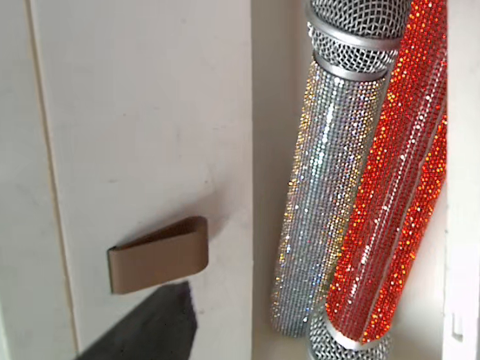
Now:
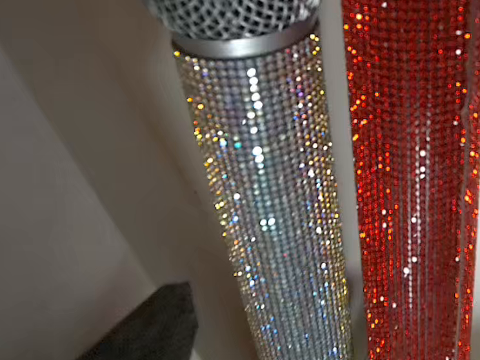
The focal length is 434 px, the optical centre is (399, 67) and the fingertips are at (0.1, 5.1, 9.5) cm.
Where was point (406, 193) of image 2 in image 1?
[386, 191]
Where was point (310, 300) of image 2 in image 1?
[317, 224]
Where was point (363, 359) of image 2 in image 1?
[324, 291]
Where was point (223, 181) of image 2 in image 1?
[306, 128]
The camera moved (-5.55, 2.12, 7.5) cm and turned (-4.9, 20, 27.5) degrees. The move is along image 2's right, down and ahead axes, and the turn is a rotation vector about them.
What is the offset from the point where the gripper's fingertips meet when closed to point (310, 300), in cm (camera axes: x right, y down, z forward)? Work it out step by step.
Same point in image 1: (317, 224)
Lens distortion: small, but non-square pixels can throw off triangulation
Depth by eye: about 14.0 cm
Right of the camera: about -2.9 cm
Down from the camera: about 7.1 cm
From the fingertips = (right, down, depth) - fingertips = (-2.9, 7.1, 14.0) - (0.1, 5.1, 9.5) = (-3.0, 2.0, 4.5) cm
Would closing now pinch that exact spot? no
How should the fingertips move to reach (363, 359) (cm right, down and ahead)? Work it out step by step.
Same point in image 1: (324, 291)
Lens distortion: small, but non-square pixels can throw off triangulation
Depth by eye: about 17.7 cm
Right of the camera: about -1.5 cm
Down from the camera: about 11.2 cm
From the fingertips = (right, down, depth) - fingertips = (-1.5, 11.2, 17.7) - (0.1, 5.1, 9.5) = (-1.6, 6.1, 8.2) cm
Would closing now pinch that exact spot? no
